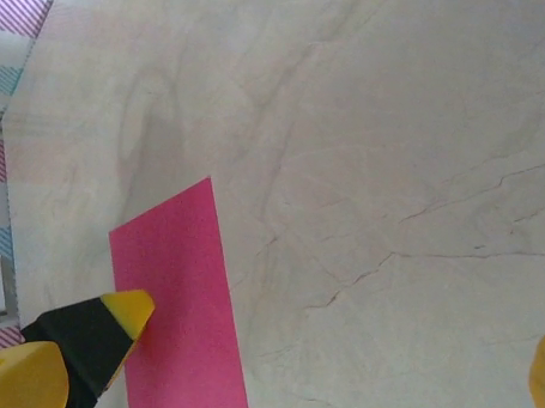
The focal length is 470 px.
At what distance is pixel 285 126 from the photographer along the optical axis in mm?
274

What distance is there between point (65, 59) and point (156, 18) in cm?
23.7

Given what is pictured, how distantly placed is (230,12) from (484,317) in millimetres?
244

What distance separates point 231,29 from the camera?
313 millimetres

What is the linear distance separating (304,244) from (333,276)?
2.6cm

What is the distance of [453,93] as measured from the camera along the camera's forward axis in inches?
7.65

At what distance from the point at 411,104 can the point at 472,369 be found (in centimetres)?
11.6

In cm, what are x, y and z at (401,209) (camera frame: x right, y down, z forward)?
(6.0, 0.3, 21.5)

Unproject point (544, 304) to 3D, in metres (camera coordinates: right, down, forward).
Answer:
(0.100, 0.037, 0.170)

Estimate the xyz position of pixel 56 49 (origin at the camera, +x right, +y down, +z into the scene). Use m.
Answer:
(-0.276, -0.198, 0.602)

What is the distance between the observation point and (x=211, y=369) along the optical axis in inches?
13.29

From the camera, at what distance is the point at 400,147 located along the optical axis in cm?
21.5

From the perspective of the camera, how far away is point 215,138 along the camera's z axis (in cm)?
32.9

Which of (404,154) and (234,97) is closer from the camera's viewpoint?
(404,154)

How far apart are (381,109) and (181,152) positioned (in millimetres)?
187

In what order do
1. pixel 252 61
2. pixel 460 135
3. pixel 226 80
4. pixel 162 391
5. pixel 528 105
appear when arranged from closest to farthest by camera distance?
pixel 528 105
pixel 460 135
pixel 252 61
pixel 226 80
pixel 162 391

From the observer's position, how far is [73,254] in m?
0.553

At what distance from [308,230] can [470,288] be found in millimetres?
96

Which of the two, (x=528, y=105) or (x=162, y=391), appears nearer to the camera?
(x=528, y=105)

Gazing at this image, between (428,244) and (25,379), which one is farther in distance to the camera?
(428,244)

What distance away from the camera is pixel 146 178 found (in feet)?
1.343

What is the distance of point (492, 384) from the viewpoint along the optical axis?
18.5 centimetres

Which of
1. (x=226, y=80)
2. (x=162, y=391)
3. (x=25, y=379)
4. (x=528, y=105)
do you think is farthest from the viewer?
(x=162, y=391)
